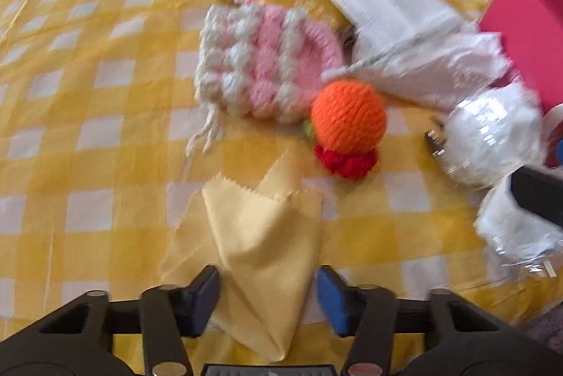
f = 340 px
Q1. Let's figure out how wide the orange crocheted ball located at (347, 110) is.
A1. Roughly 4.2 centimetres.

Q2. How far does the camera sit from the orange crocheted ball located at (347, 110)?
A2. It's 16.7 centimetres away.

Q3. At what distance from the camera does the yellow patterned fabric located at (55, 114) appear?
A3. That's 20.5 centimetres.

